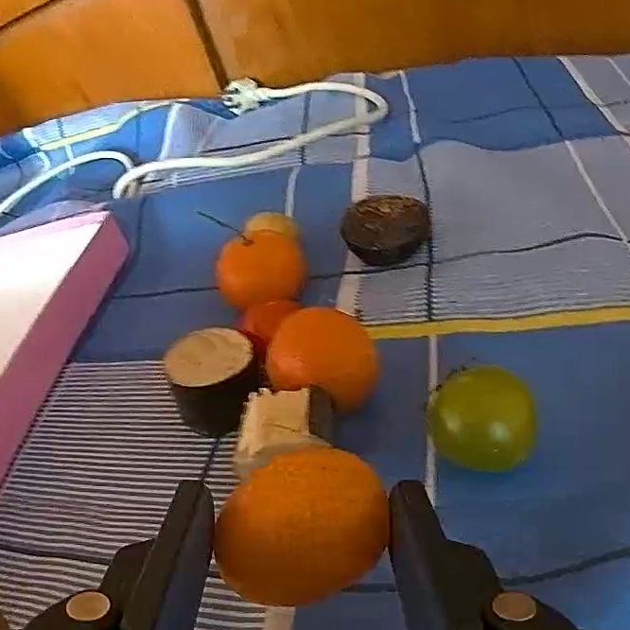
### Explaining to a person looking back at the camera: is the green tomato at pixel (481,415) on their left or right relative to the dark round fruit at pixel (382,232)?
Left

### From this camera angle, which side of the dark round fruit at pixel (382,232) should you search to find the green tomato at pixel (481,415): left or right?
Right

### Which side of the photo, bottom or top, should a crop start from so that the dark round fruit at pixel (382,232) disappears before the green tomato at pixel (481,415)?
Top

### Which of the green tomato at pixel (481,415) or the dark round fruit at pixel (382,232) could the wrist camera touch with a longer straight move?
The dark round fruit

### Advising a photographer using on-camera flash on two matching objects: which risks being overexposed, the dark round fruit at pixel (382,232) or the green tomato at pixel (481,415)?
The green tomato

